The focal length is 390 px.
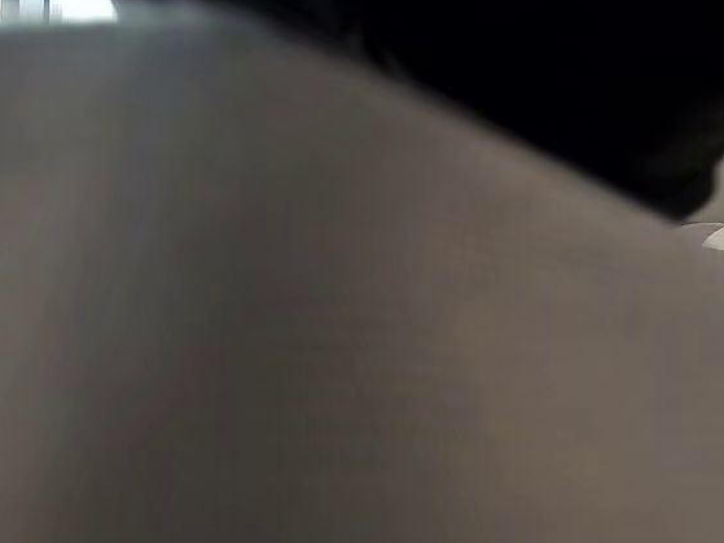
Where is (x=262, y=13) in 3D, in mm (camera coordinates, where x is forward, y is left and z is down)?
(78, 20, -51)

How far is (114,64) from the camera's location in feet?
0.208

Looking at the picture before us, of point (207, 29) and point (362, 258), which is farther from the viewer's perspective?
point (207, 29)

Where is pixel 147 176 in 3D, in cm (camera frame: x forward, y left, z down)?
(4.9, 2.7, -1.2)

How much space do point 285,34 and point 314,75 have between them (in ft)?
0.040

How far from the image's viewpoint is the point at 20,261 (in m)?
0.043

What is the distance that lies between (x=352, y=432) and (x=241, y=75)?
7.1 centimetres

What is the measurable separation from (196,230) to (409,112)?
4.9 cm

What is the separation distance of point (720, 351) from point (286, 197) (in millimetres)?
69

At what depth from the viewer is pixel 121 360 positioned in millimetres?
39

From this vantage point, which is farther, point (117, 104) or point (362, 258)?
point (117, 104)

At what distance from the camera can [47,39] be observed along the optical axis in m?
0.066

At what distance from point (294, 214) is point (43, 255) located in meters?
0.028

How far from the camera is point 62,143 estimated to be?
2.61 inches

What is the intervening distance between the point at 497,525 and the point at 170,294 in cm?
3.9

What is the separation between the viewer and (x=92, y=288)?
0.042 m

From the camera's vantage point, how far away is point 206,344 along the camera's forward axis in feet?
0.131

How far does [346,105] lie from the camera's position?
0.077 meters

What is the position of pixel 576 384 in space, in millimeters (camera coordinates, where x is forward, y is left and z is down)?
(41, -22, 12)

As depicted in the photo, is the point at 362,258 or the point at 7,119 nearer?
the point at 362,258

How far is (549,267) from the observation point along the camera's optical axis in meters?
0.046
